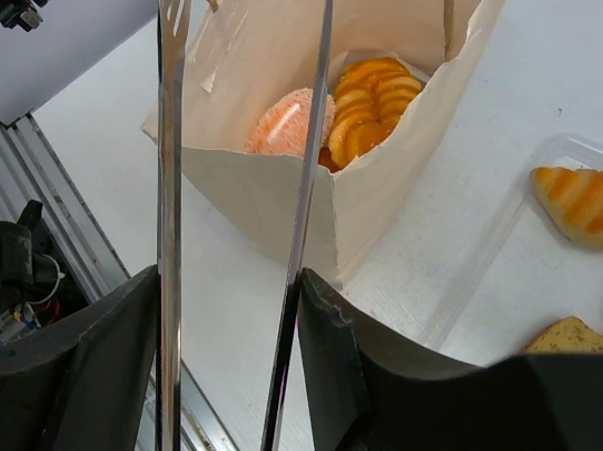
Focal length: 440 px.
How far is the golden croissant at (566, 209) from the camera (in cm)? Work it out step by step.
Actual span ≈ 6.9 cm
Edge pixels: (566, 169), (566, 236)
Span in pixels = 236 − 169 = 67 px
Depth = focal length × actual span ÷ span in pixels = 440 × 6.9 ÷ 67 = 45.3 cm
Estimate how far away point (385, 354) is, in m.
0.076
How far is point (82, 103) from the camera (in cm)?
67.5
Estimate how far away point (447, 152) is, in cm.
52.0
